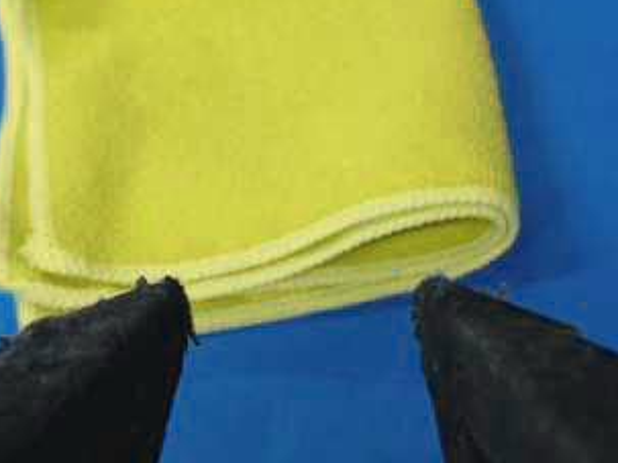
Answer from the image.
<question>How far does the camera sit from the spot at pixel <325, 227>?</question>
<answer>The spot at pixel <325, 227> sits about 35.1 cm away.</answer>
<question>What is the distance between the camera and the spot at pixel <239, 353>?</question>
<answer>Its depth is about 35.9 cm.</answer>
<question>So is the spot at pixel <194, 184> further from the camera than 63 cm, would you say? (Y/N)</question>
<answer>N</answer>
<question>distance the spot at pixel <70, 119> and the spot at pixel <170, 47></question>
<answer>Estimated: 4.0 cm.</answer>
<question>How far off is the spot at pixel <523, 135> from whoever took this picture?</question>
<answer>It's 39.1 cm away.</answer>
